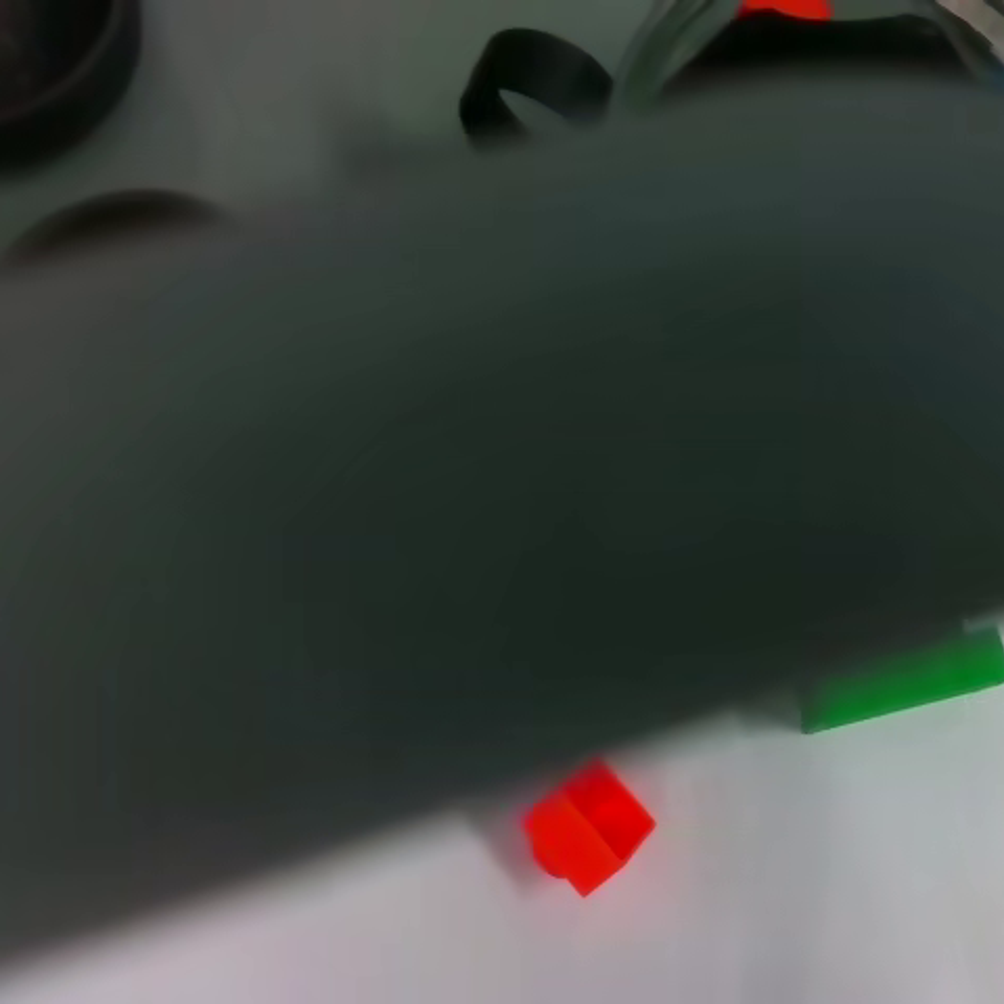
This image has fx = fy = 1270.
the small red block near x=590, y=825, width
Measure in cm. Format: JSON
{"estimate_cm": 1.7}

